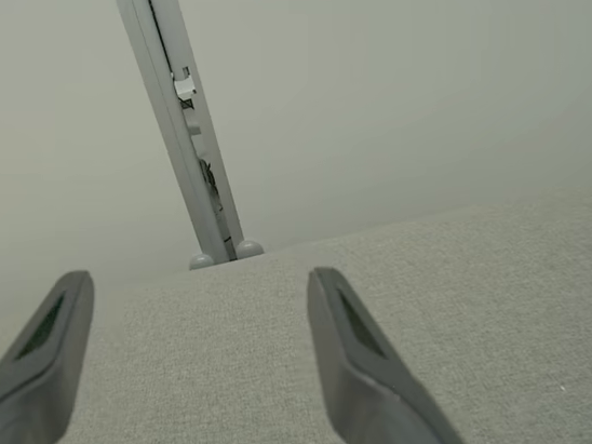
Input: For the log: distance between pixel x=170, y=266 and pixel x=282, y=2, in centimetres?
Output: 39.0 centimetres
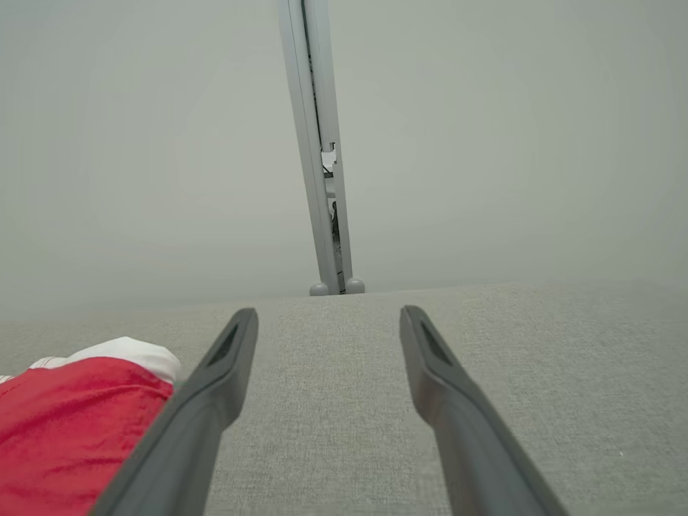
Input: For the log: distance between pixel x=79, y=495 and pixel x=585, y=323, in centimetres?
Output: 39.6 centimetres
